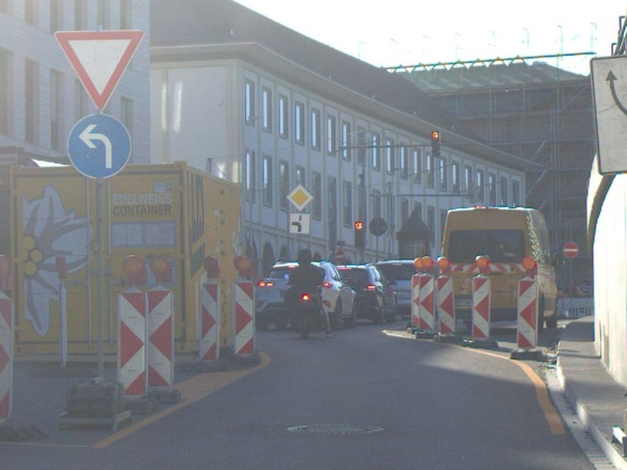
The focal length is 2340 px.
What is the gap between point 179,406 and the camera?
2447 centimetres

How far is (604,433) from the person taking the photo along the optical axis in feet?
67.2

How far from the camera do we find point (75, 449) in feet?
60.8

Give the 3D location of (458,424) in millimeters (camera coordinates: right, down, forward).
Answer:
(1318, 1710, 21234)

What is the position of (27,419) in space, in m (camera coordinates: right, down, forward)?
(-2.64, 1.70, 21.65)

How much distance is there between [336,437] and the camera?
65.8 ft

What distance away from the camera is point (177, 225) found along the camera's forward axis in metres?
32.0

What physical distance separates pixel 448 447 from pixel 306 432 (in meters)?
1.80

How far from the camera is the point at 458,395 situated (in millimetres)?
26008

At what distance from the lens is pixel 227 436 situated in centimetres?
1992

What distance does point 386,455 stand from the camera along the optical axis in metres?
18.2

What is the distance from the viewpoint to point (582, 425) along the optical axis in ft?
69.5

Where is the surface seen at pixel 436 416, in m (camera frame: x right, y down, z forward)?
(1.19, 1.75, 22.72)
